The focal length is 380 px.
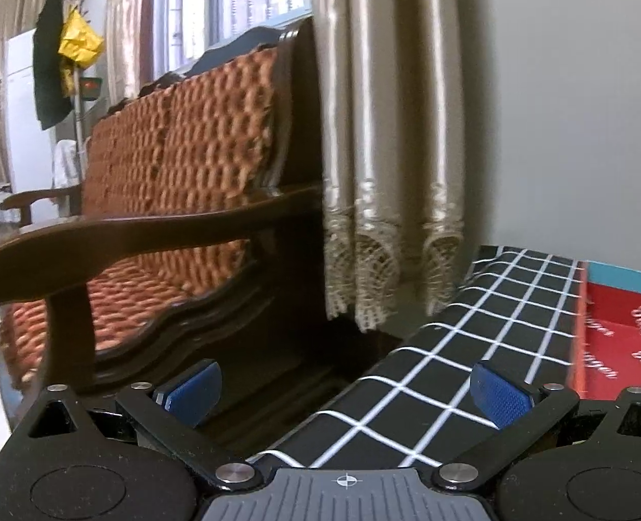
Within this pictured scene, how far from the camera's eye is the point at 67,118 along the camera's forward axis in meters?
1.78

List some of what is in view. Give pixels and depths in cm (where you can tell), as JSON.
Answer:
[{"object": "wooden bench", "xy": [154, 204]}, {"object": "curtain", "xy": [389, 122], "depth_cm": 49.0}]

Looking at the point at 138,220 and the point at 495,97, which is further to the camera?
the point at 495,97

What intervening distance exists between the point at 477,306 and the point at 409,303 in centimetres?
28.7

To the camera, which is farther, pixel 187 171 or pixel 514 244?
pixel 187 171

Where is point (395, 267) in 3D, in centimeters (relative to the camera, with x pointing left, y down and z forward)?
(-10.7, 1.0, 54.1)

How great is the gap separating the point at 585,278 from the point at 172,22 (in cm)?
193.2

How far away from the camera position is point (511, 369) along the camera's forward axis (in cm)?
24.6

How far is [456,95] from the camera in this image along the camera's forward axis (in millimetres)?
486

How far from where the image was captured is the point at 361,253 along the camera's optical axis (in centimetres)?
53.9

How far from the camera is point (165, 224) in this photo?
436 millimetres

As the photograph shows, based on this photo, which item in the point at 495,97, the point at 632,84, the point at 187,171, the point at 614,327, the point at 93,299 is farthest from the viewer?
the point at 187,171

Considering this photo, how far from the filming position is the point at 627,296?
264 millimetres

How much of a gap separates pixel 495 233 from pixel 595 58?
326 millimetres

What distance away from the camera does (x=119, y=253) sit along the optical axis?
40.1 centimetres

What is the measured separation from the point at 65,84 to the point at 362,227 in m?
2.08

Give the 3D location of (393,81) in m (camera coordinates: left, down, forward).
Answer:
(-0.096, -0.246, 0.474)

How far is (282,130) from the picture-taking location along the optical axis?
0.63 m
